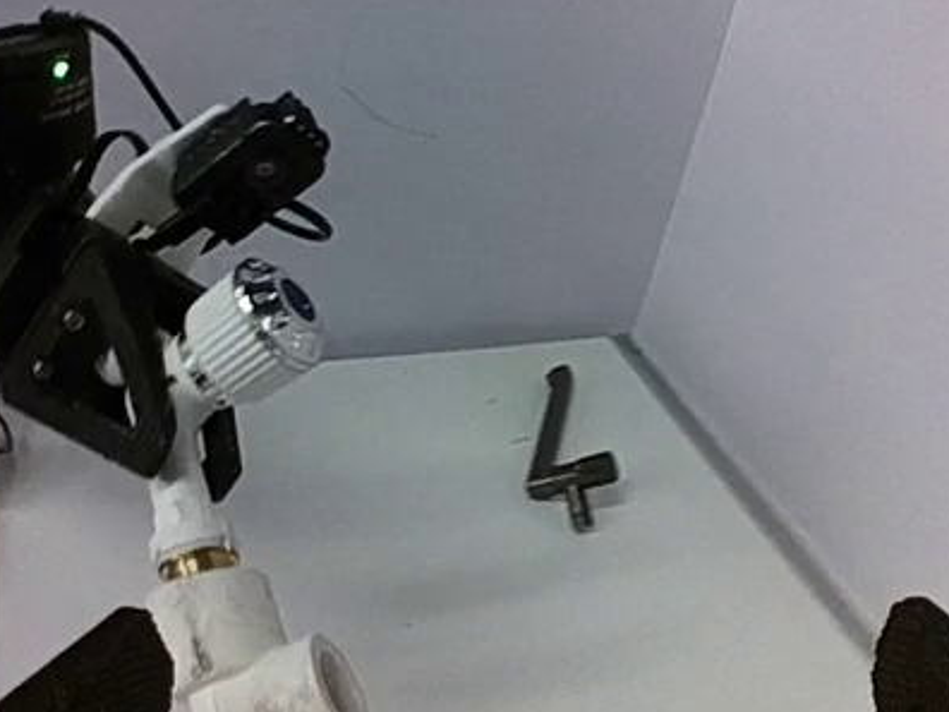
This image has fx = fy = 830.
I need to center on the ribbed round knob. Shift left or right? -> left
